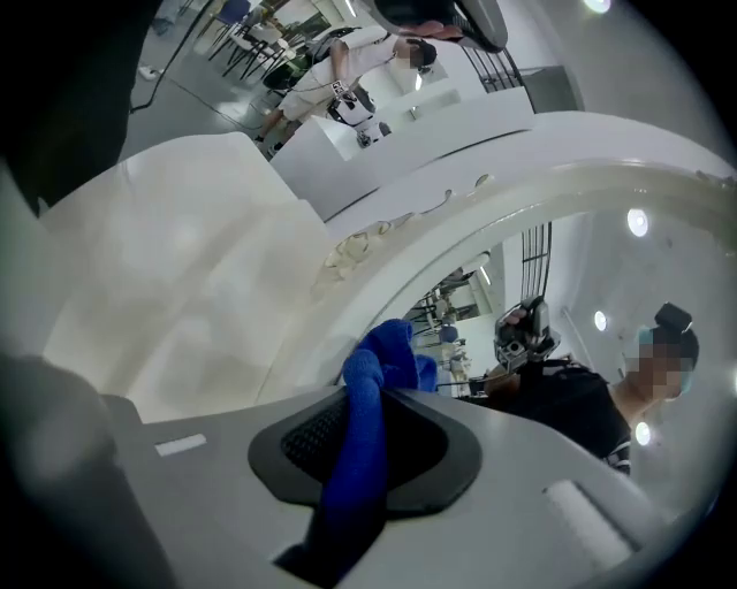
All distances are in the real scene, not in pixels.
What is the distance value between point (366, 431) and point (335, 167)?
4.147ft

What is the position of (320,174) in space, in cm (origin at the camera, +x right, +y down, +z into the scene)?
(-31.0, -81.2, 98.5)

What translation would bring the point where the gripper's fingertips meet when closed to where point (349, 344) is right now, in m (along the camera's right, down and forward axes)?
(-0.010, -0.008, 0.054)

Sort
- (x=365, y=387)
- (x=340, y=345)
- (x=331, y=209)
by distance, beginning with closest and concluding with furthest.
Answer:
(x=365, y=387) → (x=340, y=345) → (x=331, y=209)

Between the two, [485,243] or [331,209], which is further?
[331,209]

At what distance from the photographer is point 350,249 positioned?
0.26 meters

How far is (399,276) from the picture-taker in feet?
0.59

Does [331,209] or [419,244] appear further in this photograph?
[331,209]

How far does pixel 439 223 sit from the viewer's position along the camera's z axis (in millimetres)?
179

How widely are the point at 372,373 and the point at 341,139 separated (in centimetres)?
144.9

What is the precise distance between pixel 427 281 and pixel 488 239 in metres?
0.10

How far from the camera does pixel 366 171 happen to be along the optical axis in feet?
3.08

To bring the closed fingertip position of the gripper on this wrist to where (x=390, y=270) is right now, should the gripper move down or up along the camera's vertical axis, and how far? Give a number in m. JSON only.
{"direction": "up", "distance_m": 0.081}

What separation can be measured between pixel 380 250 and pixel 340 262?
77 millimetres

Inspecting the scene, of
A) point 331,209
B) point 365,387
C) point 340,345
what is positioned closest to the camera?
point 365,387

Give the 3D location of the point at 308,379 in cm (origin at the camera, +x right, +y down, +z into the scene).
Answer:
(-5.3, 7.2, 14.1)

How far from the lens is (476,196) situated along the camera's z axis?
0.581ft

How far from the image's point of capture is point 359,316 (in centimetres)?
17.0

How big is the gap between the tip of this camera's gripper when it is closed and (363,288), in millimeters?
91

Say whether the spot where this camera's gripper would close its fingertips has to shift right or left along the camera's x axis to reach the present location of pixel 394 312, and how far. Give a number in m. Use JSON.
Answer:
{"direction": "right", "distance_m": 0.036}

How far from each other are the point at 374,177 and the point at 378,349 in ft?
3.76

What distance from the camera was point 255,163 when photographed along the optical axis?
0.33 m

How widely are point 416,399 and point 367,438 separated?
1.25 inches

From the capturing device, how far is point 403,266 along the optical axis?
0.18 m

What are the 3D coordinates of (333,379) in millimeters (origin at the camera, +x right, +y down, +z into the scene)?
(-31, 74, 148)

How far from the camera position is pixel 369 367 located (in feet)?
0.33

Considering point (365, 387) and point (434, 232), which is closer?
point (365, 387)
